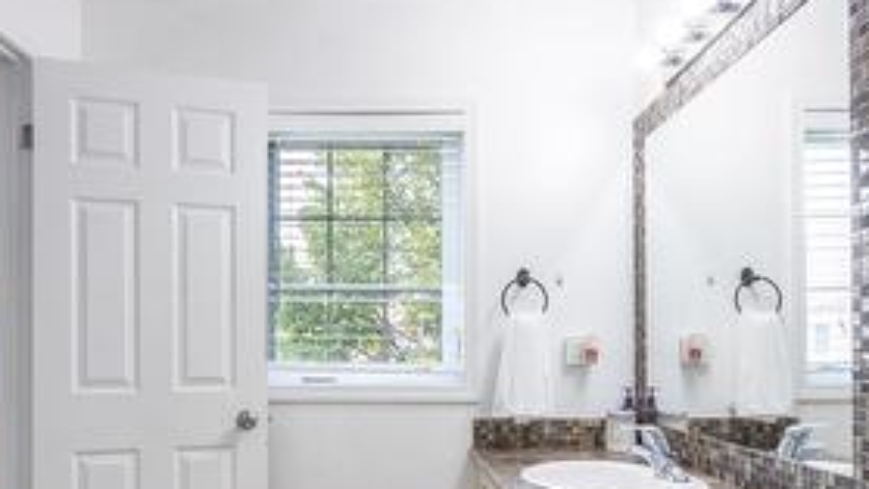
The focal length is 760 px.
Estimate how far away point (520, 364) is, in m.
2.62
